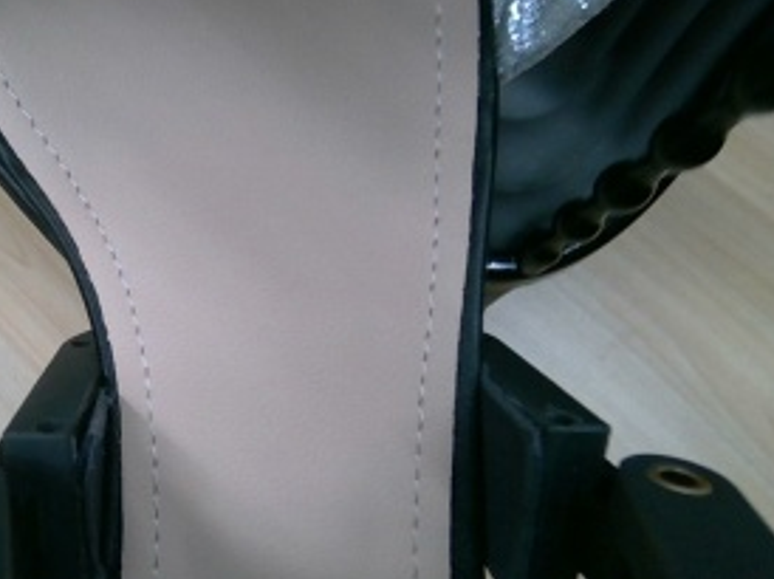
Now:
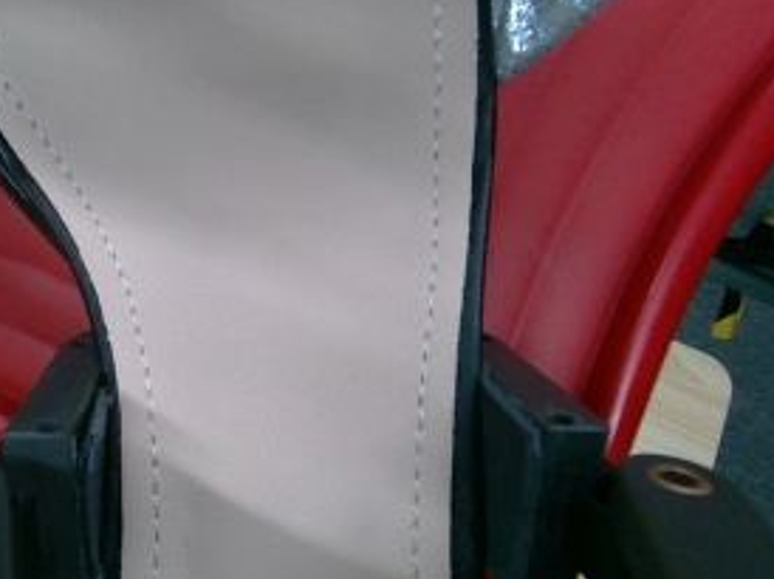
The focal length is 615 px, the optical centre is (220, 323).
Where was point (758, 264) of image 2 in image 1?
out of view
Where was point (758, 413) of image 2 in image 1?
out of view
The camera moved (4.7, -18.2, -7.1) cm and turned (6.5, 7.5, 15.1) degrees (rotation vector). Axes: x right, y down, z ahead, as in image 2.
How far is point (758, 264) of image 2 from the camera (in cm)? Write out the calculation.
In image 1: out of view, so can't triangulate
Depth by eye ≈ 108.1 cm
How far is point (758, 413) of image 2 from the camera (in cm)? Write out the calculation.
In image 1: out of view, so can't triangulate
Depth by eye ≈ 103.9 cm
